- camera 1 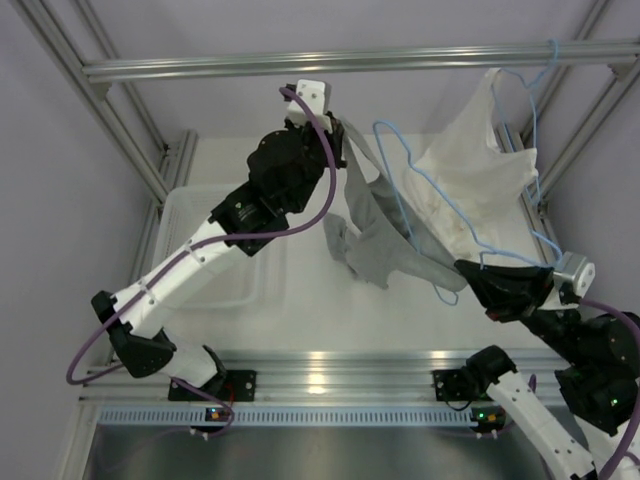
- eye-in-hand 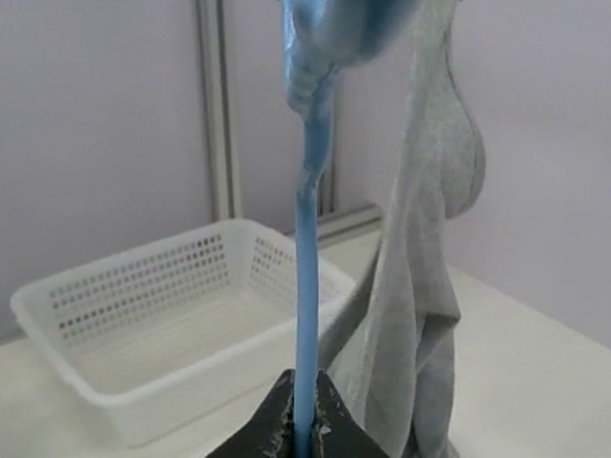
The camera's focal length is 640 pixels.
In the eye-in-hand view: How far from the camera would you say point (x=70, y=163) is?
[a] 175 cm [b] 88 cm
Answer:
[b] 88 cm
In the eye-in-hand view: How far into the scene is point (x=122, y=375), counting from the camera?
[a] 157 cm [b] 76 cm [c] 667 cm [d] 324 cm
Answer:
[b] 76 cm
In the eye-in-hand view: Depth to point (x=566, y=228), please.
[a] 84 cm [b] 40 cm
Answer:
[a] 84 cm
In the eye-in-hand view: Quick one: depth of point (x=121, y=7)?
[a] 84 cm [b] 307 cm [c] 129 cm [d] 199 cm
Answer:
[a] 84 cm
